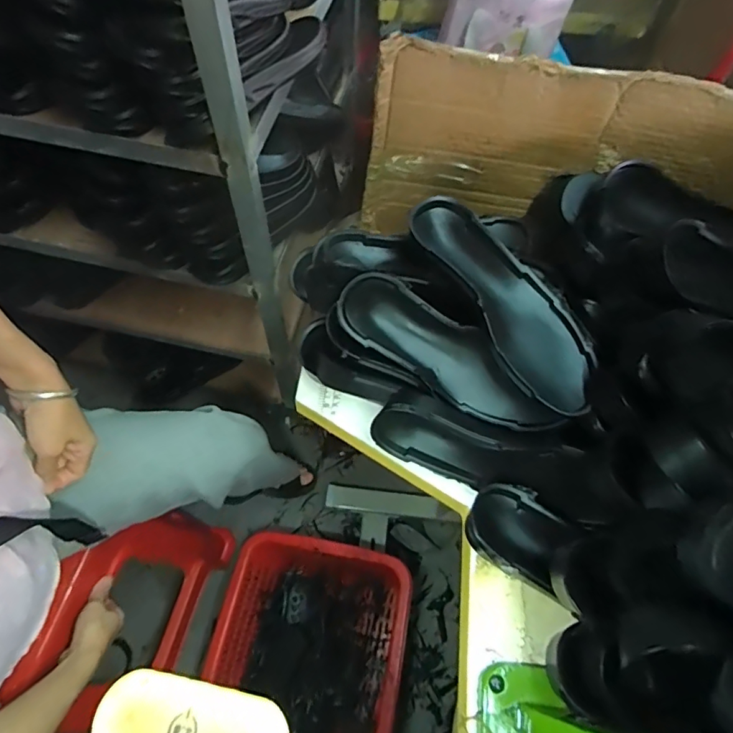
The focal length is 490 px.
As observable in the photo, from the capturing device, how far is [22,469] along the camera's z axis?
0.445 m

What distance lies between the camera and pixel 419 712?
39.49 inches

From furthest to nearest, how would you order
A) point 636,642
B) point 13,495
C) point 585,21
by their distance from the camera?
point 585,21 > point 13,495 > point 636,642

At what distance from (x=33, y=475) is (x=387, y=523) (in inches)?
31.58

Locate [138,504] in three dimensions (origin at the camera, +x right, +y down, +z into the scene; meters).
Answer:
(-0.291, 0.176, 0.623)

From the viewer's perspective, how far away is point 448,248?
0.524m

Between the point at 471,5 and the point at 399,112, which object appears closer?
the point at 399,112

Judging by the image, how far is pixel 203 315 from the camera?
1.010 m

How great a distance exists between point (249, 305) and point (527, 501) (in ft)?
2.336

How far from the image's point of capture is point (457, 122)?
0.551 meters

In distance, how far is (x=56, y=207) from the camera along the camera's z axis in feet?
2.593

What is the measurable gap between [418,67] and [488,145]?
11.8cm

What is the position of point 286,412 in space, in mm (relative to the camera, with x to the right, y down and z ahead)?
(-209, 121, 1274)

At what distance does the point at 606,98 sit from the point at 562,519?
0.434 metres

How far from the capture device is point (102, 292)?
997 mm

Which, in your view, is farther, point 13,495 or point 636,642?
point 13,495

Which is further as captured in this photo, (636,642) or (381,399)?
(381,399)

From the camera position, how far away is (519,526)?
48.9 cm

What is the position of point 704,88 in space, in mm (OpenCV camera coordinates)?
(330, -272, 477)

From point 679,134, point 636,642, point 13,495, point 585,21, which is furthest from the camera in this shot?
point 585,21

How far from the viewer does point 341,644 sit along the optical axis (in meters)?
1.019

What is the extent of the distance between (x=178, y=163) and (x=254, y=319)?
1.501 ft

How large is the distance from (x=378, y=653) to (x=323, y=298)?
2.565 feet
